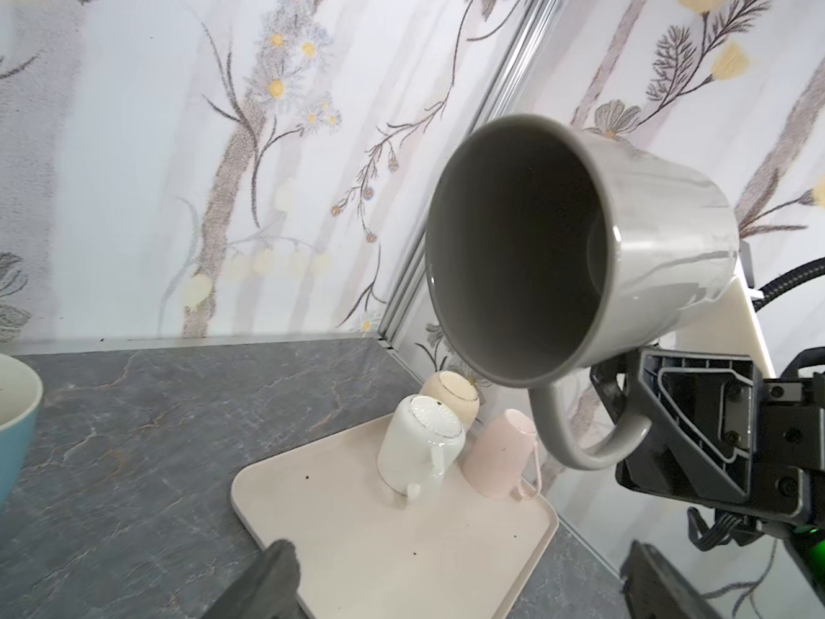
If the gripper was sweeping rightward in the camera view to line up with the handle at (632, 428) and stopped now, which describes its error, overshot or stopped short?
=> stopped short
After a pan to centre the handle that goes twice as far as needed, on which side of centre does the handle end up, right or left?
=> left
